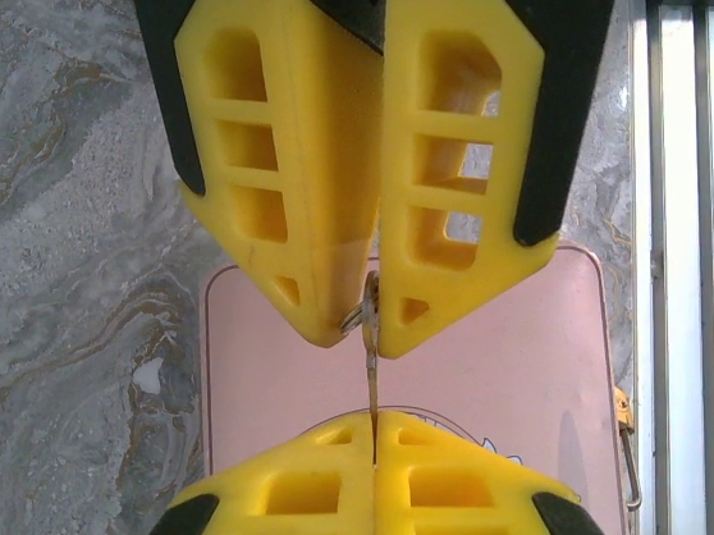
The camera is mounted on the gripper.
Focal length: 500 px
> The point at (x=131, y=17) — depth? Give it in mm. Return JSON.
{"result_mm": 325}
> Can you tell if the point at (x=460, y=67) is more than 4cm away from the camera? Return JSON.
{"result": true}
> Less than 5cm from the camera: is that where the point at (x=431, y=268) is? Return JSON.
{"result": false}
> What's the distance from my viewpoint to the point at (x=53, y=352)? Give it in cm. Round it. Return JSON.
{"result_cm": 31}
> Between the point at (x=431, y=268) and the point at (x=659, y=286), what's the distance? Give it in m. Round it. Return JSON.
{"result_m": 0.28}
